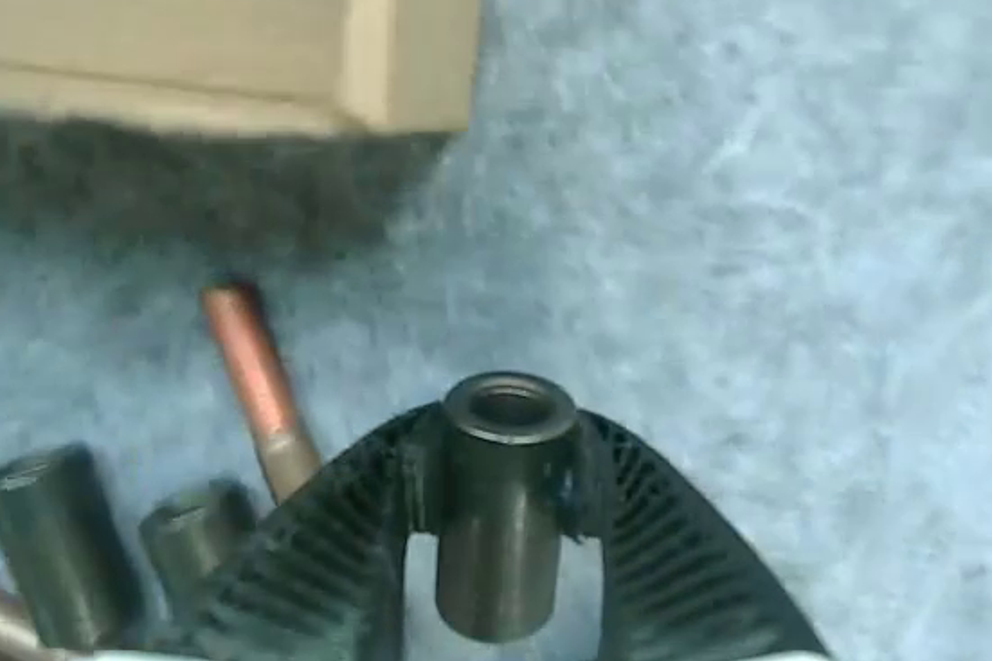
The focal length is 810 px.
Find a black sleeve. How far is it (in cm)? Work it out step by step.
Position in the image: (496, 546)
Edge pixels: (504, 373), (504, 642)
Apparent span = 642 - 373 = 269 px
Physical span: about 3.9 cm
Distance from the camera = focal length * physical span / apparent span = 810 * 3.9 / 269 = 11.7 cm
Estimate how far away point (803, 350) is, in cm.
13.7
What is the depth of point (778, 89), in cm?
12.8
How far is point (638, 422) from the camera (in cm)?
14.3
